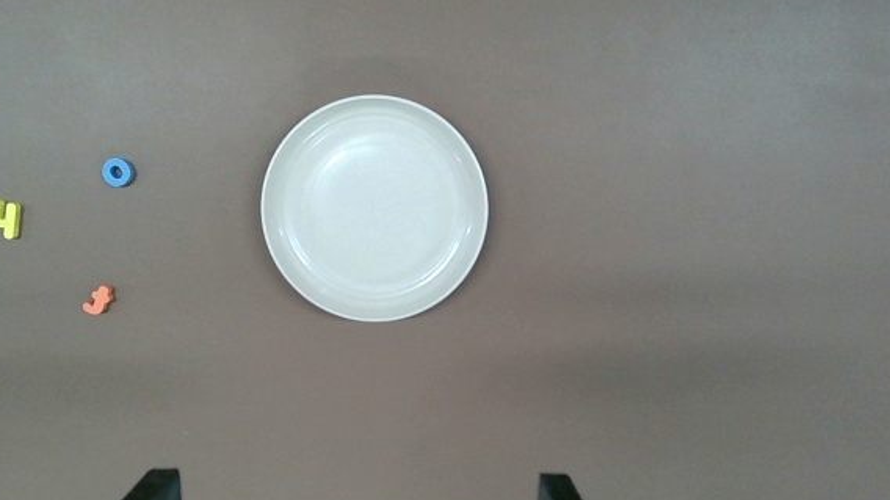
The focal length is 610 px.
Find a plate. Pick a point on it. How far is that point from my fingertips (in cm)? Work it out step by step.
Where the fingertips would meet: at (365, 486), depth ≈ 16.4 cm
Plate: at (375, 193), depth ≈ 54.7 cm
Ahead = object depth - fingertip depth = 54.7 - 16.4 = 38.3 cm
Right of the fingertips ≈ -1.6 cm
Down from the fingertips ≈ -12.5 cm
Straight-line distance = sqrt(ahead^2 + right^2 + down^2) = sqrt(38.3^2 + (-1.6)^2 + (-12.5)^2) = 40.3 cm
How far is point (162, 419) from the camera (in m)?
0.590
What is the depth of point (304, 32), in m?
0.526
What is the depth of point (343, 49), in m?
0.528
